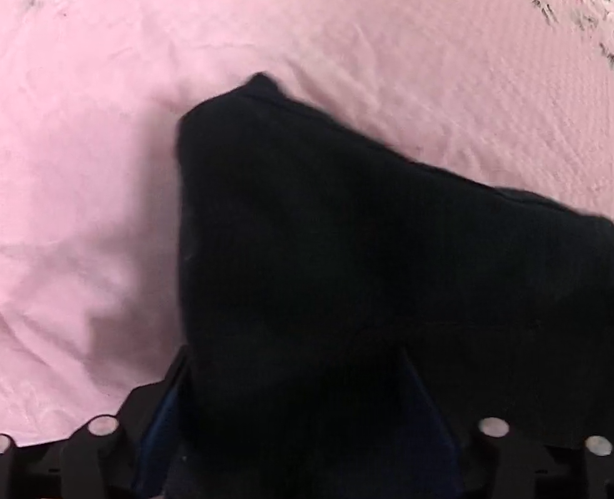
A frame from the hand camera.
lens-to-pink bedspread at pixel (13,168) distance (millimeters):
137
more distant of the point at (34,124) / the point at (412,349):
point at (34,124)
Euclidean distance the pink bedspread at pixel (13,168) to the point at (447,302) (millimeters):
187
